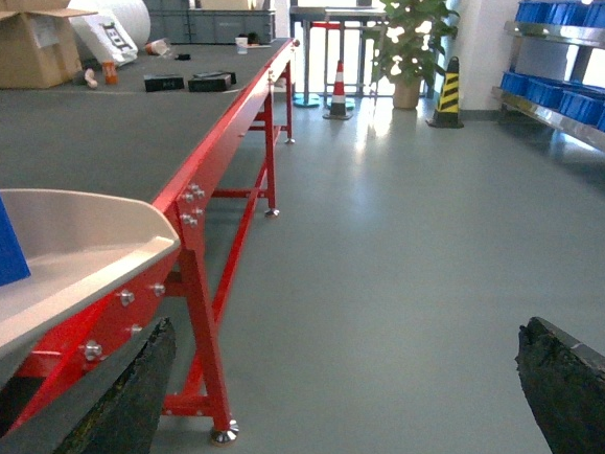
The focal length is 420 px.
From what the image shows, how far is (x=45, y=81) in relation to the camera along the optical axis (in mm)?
1512

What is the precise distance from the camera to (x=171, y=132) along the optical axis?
102.8cm

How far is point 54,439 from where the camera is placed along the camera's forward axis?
0.060 m

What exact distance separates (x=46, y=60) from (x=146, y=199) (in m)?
1.195

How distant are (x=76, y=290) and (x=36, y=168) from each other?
0.732 m

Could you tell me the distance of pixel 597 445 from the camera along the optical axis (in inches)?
2.88

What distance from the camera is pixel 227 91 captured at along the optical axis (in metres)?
1.462

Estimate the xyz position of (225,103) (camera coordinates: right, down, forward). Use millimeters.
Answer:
(-241, -385, 1295)

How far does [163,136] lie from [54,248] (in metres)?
0.744

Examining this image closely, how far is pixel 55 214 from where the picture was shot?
0.311 meters

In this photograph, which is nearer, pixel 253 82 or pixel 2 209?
pixel 2 209

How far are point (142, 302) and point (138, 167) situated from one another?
0.393 metres

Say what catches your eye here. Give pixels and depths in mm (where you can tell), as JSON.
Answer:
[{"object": "tray", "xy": [68, 262], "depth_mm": 297}, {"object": "plant", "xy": [413, 31]}]

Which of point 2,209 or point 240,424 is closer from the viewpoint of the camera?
point 2,209

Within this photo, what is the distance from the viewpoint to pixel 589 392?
7.5cm

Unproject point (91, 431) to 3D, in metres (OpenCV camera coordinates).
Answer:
(-0.034, 0.033, 0.065)

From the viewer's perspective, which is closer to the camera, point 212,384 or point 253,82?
point 212,384

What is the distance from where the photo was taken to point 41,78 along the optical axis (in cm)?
150.1
